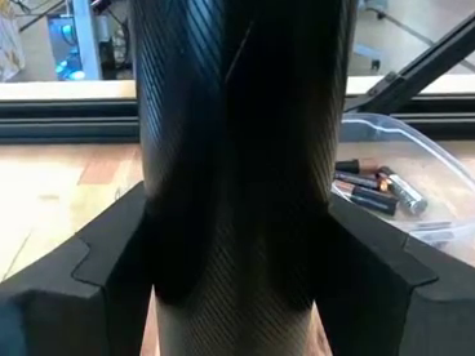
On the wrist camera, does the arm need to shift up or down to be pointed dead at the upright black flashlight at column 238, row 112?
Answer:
up
